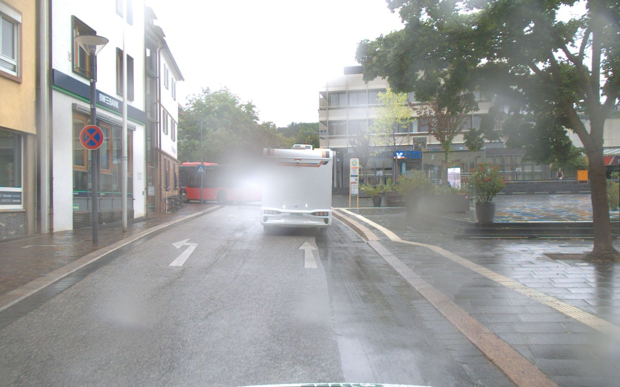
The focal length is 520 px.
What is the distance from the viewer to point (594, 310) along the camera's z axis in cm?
618

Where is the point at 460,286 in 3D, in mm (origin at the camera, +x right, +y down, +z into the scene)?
(2237, 1401, 7994)

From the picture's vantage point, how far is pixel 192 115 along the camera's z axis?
59795 mm

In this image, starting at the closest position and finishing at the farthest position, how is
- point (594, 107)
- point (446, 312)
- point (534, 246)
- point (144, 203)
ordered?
point (446, 312) < point (594, 107) < point (534, 246) < point (144, 203)

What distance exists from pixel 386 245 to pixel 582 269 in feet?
17.5

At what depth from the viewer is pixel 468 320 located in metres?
6.10

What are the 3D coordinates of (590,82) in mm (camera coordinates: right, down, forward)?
(5415, -2021, 10239)

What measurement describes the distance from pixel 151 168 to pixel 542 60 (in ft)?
69.7

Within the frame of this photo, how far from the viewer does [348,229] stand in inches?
749

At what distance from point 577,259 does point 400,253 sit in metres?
3.64

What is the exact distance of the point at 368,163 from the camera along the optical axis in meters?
60.6

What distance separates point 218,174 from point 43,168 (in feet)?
74.2

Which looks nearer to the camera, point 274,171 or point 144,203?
point 274,171

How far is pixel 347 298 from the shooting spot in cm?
724

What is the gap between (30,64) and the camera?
15.2 m

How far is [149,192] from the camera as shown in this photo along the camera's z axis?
23820 mm

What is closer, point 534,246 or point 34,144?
point 534,246

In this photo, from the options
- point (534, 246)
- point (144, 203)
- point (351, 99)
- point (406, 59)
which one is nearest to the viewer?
point (406, 59)

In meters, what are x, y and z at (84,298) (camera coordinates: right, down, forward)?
(-3.13, 1.40, 7.06)

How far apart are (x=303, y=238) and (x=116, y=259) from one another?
6.16 metres

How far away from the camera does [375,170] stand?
198 feet

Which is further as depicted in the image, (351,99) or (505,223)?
(351,99)

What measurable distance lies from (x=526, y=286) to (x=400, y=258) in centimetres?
365
